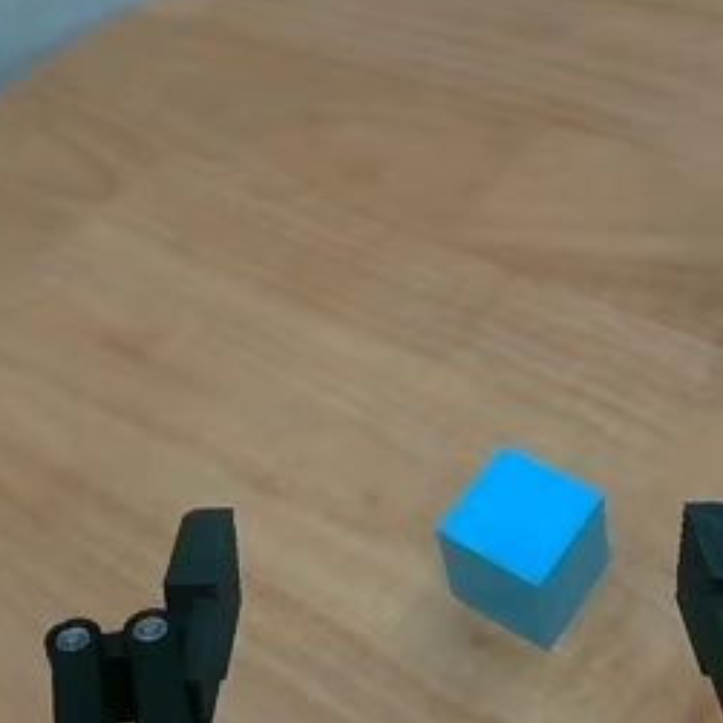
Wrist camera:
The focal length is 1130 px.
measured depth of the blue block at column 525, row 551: 0.264 metres
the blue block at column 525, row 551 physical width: 0.040 metres
